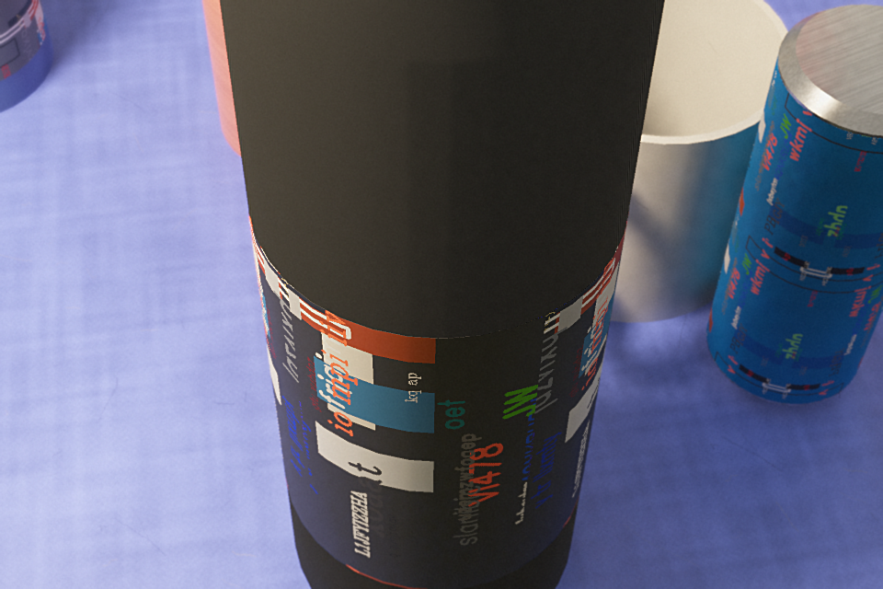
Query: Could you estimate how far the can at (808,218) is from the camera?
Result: Roughly 40.5 centimetres.
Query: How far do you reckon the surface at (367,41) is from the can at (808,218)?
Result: About 20.5 centimetres.
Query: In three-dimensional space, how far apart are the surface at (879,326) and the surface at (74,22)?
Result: ~34.7 centimetres
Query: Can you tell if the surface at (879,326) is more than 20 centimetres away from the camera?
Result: Yes
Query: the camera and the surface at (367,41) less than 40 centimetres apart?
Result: Yes
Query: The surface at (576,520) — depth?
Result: Close to 44.9 centimetres.
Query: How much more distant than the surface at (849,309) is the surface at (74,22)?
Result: 16.2 centimetres farther.
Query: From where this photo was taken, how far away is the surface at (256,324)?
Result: The surface at (256,324) sits about 49.6 centimetres away.
